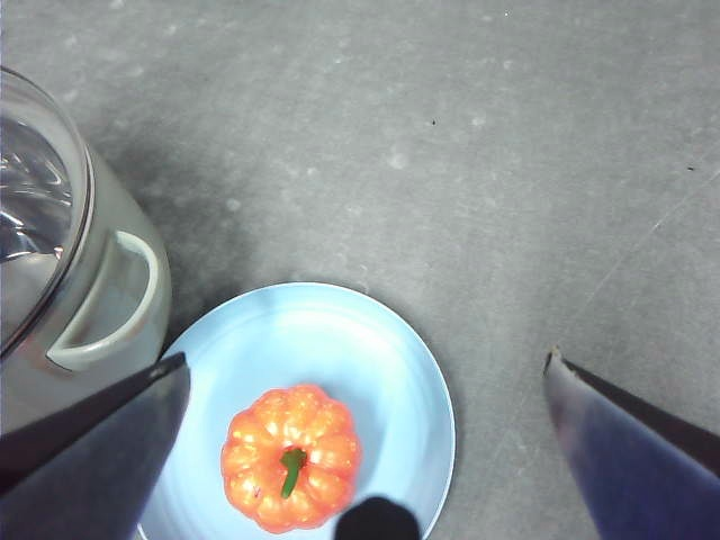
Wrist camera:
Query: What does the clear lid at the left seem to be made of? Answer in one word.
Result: Glass
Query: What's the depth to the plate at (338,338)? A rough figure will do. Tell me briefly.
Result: Estimated at 359 mm.
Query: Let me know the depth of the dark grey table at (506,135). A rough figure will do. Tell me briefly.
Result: Maybe 455 mm.
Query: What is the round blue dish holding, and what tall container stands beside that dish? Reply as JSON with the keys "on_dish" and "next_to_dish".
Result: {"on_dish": "orange pumpkin", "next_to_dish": "pot with a glass lid"}
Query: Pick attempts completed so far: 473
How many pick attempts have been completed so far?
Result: 473 pick attempts
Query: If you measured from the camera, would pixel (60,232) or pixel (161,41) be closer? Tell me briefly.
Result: Closer: pixel (60,232)
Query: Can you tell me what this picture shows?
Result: A gripper is held above a grey surface where a small orange pumpkin sits on a light blue plate beside a pot with a clear lid.
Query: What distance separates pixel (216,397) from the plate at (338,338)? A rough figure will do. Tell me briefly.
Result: Best guess: 91 mm.
